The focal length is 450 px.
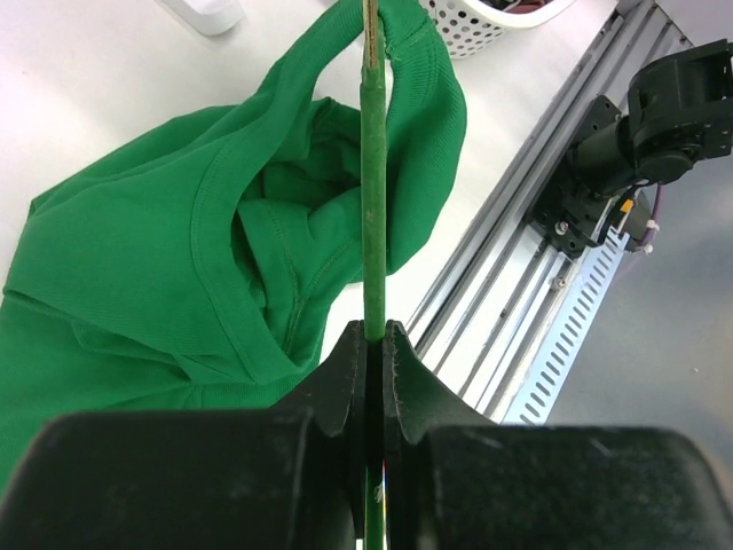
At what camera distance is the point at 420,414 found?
76mm

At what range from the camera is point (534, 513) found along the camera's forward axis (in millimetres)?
29

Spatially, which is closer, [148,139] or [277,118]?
[277,118]

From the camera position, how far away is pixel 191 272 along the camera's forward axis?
25.7 cm

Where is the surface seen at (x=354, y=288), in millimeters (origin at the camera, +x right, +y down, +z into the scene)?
(-14, 10, 349)

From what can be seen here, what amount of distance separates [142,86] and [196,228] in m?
0.132

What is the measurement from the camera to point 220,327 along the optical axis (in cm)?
25.6

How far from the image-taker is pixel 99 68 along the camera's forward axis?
308mm

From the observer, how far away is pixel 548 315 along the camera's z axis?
0.414 metres

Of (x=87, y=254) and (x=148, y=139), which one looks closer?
(x=87, y=254)

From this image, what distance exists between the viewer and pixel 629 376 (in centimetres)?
43.7

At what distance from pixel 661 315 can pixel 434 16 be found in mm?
378

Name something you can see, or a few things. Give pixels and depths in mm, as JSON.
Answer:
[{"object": "strap", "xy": [418, 103], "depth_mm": 229}, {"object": "thin bar", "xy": [370, 171], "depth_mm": 107}]

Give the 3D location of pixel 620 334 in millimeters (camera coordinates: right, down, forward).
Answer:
(248, 58, 444)

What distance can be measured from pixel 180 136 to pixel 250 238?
0.270 ft

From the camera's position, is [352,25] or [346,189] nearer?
[352,25]

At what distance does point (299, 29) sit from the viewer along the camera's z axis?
375mm

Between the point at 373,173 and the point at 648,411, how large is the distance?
17.96 inches
